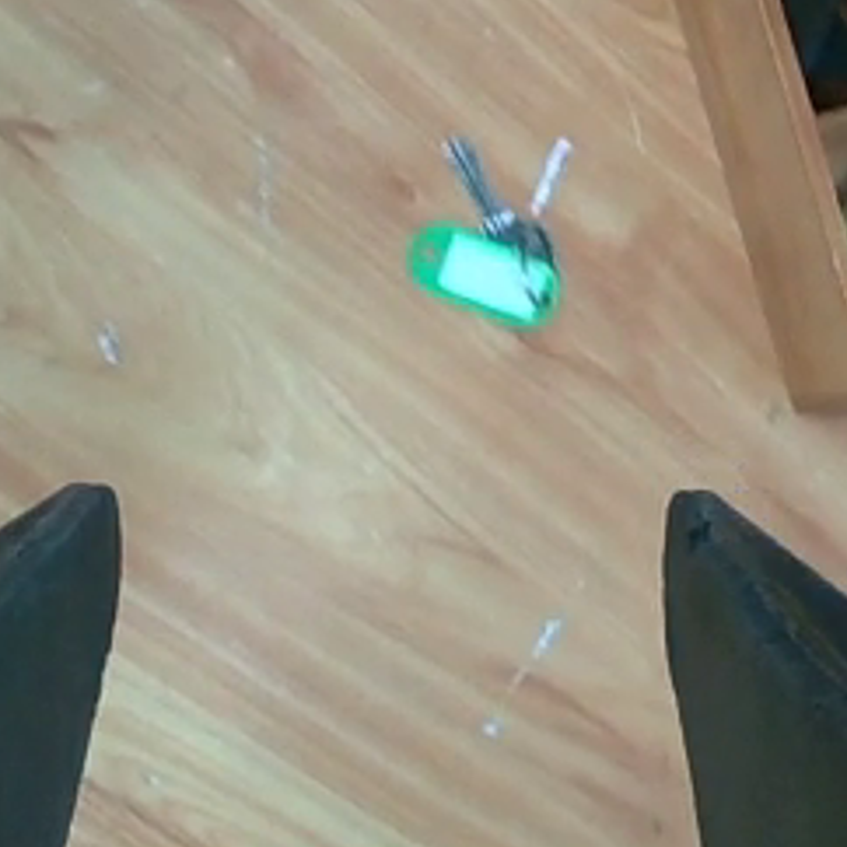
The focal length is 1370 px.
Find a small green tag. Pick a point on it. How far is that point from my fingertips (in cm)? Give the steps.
Where the fingertips would meet: pixel (385, 524), depth ≈ 14.9 cm
Small green tag: pixel (460, 264), depth ≈ 41.6 cm
Forward = object depth - fingertip depth = 41.6 - 14.9 = 26.7 cm
Right of the fingertips ≈ 1.1 cm
Down from the fingertips ≈ -4.4 cm
Distance = sqrt(forward^2 + right^2 + down^2) = sqrt(26.7^2 + 1.1^2 + (-4.4)^2) = 27.1 cm
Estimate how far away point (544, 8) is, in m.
0.43
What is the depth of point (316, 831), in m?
0.40
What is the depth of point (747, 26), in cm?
40.7
